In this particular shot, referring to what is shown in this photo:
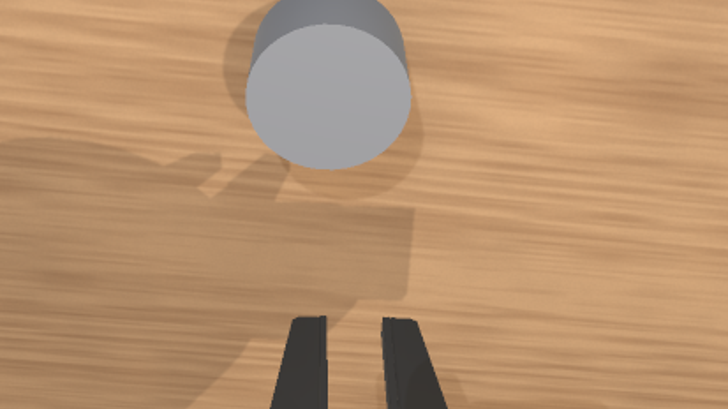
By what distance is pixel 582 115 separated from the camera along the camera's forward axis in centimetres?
23.1

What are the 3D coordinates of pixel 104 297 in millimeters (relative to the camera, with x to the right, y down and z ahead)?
(-77, 28, 263)

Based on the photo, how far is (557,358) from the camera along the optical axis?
0.926 ft

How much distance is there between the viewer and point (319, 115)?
0.664 ft

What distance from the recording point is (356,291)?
26.4cm

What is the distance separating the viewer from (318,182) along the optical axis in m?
0.241

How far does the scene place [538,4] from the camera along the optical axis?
0.698 ft

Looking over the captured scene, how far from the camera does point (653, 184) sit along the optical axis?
0.802 ft

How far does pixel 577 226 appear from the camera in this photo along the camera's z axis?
0.252 meters
